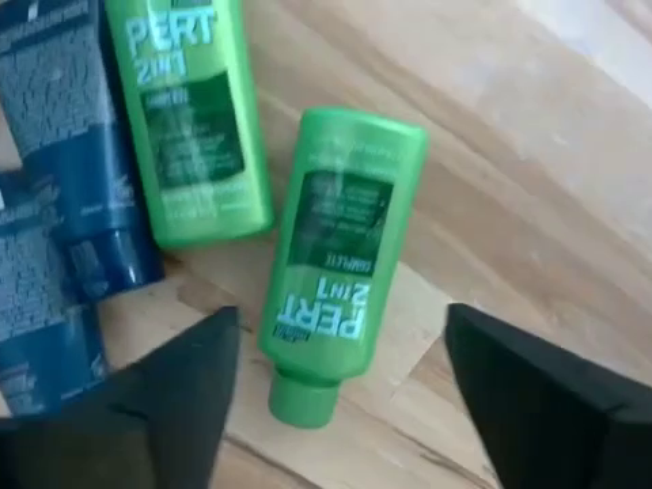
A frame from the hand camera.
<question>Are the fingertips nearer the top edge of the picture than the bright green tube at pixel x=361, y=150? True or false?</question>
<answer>false</answer>
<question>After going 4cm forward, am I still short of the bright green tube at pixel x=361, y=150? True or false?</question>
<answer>false</answer>
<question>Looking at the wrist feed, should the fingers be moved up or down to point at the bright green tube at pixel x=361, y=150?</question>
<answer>up</answer>
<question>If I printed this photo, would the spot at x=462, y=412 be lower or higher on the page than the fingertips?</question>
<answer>lower</answer>
